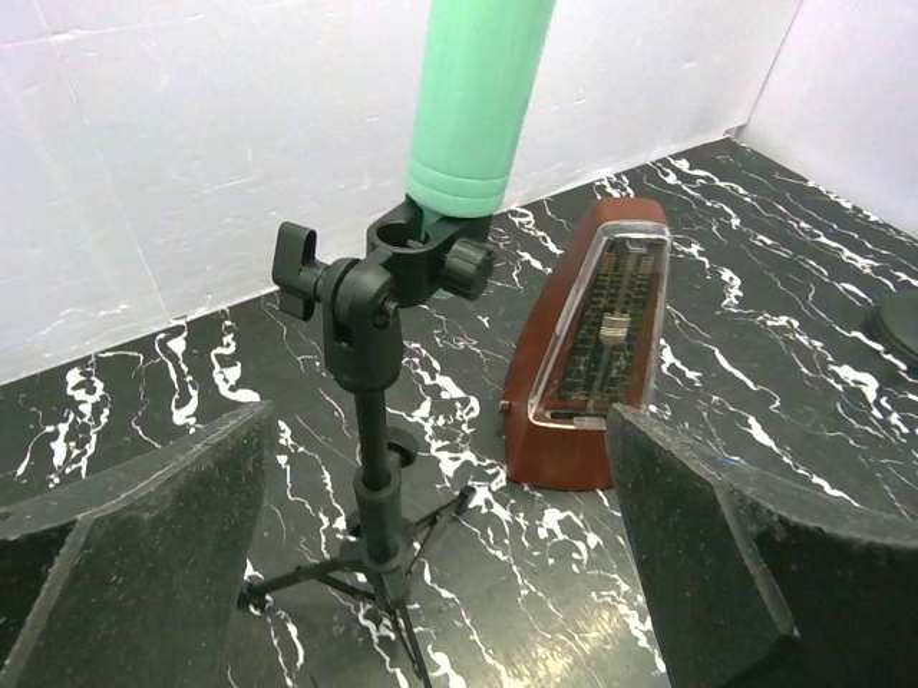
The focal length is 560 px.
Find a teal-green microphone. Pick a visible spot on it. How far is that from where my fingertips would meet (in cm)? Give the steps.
Where the fingertips would meet: at (441, 417), depth ≈ 14.9 cm
Teal-green microphone: at (482, 50), depth ≈ 14.7 cm
Ahead = object depth − fingertip depth = 14.7 − 14.9 = -0.2 cm
Right of the fingertips ≈ 1.1 cm
Down from the fingertips ≈ -9.6 cm
Distance = √(ahead² + right² + down²) = √((-0.2)² + 1.1² + (-9.6)²) = 9.7 cm
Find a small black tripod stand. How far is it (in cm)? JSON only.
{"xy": [409, 261], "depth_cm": 15.6}
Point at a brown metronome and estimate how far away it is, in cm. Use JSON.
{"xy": [584, 359], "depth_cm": 34.0}
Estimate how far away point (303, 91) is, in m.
0.434
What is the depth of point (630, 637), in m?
0.341
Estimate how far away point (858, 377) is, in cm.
48.8
